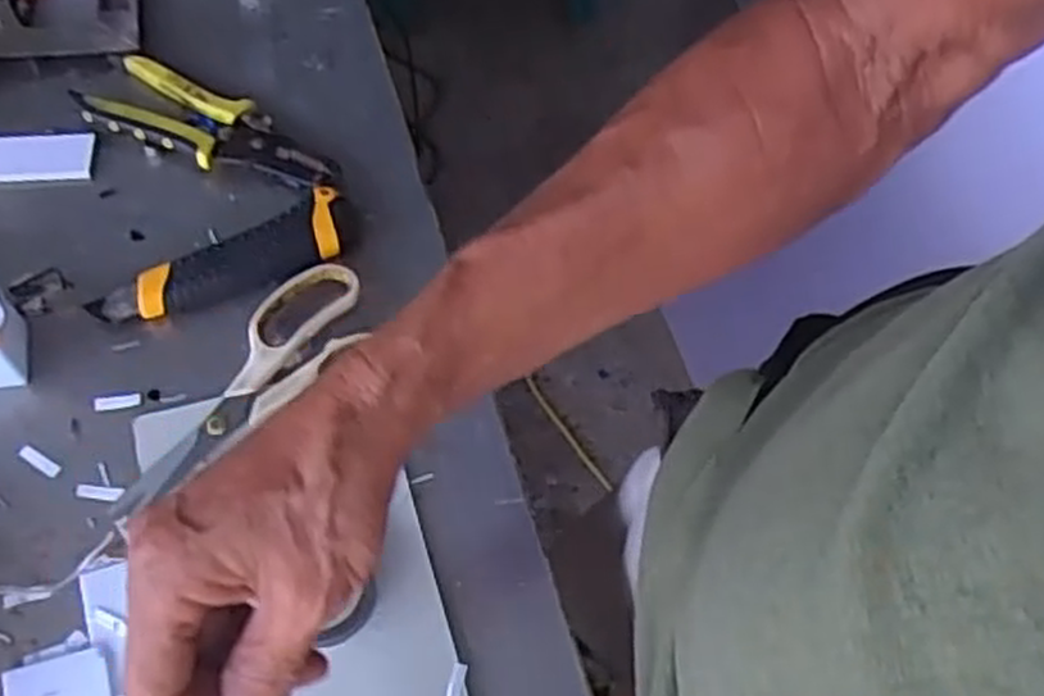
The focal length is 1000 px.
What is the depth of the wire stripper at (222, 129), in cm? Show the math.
Edges: (78, 91), (331, 187)
Real size ~ 17.1 cm
Size in pixels = sqrt((331 - 78)**2 + (187 - 91)**2) = 271 px
Depth = focal length * real size / size in pixels = 1000 * 17.1 / 271 = 63.1 cm
